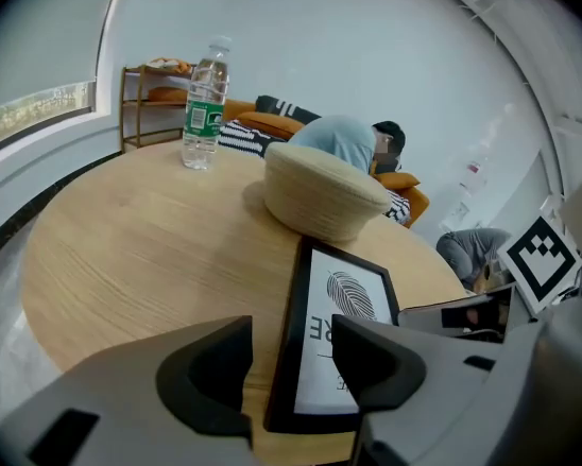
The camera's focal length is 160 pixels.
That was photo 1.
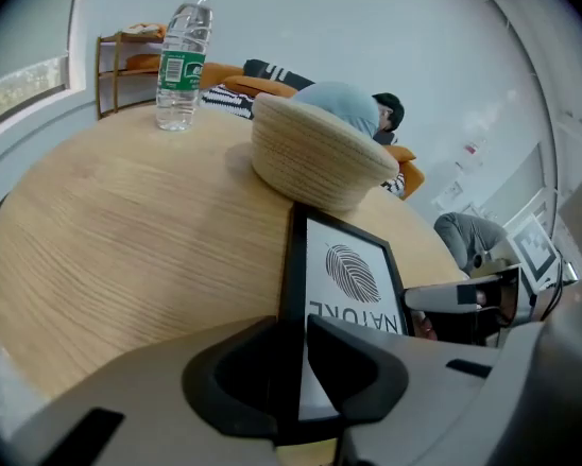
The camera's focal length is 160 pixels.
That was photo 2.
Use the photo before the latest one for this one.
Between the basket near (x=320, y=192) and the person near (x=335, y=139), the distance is 27 inches.
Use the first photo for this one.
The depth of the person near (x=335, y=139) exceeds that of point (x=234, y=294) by 23 inches.
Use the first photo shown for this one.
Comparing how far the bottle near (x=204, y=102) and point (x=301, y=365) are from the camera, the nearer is point (x=301, y=365).
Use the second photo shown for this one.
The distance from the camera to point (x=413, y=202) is 76 inches.
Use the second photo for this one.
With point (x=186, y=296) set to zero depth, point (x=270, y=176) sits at 4 inches.
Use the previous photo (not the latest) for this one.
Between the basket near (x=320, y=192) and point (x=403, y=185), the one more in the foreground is the basket near (x=320, y=192).
